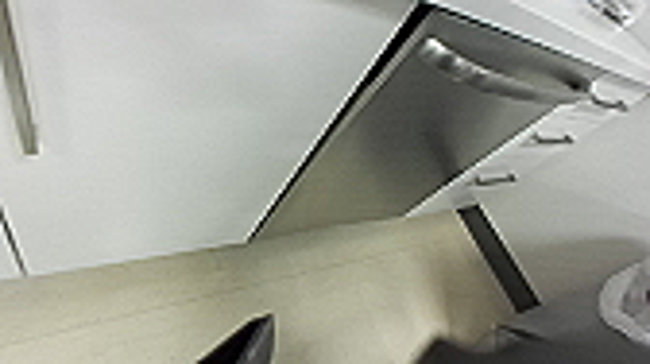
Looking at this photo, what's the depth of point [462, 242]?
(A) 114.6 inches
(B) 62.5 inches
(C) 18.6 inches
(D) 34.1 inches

B

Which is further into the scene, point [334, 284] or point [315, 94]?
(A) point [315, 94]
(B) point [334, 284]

B

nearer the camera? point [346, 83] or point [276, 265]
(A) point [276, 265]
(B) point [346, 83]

B

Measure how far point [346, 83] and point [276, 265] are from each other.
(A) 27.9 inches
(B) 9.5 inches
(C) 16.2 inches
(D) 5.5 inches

A

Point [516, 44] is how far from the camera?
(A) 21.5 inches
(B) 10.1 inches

A

